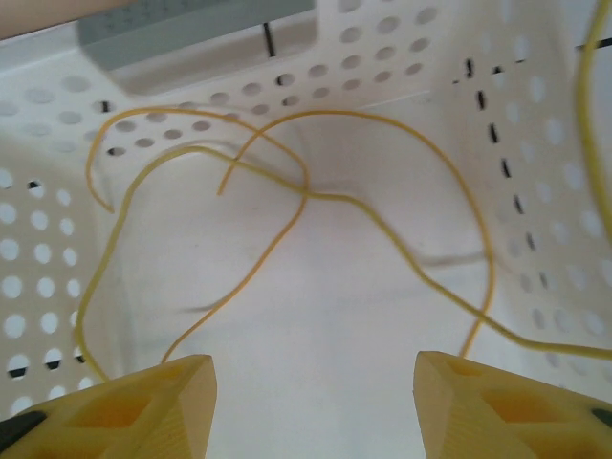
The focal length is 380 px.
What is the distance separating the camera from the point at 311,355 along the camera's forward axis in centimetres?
17.6

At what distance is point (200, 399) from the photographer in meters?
0.083

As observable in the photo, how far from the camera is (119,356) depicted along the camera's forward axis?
18.6 centimetres

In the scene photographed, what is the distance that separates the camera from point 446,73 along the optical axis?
0.176m

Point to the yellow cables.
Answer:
(305, 192)

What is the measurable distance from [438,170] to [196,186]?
0.121 meters

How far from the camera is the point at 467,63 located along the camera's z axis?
159mm

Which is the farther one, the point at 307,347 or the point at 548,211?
the point at 307,347

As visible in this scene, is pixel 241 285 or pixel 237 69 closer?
pixel 237 69

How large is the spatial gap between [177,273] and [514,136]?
161mm

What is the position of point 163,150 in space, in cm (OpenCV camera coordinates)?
(-6.9, -4.0, 18.3)

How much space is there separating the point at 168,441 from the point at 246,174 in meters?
0.142

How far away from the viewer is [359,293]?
17.8 centimetres

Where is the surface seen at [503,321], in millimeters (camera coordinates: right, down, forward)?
(89, 40, 170)

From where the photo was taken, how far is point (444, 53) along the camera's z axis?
16.6 centimetres

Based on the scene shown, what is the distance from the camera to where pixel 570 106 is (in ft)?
0.365

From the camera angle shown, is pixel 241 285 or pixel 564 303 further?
pixel 241 285

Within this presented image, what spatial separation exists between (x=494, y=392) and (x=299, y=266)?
0.120 meters
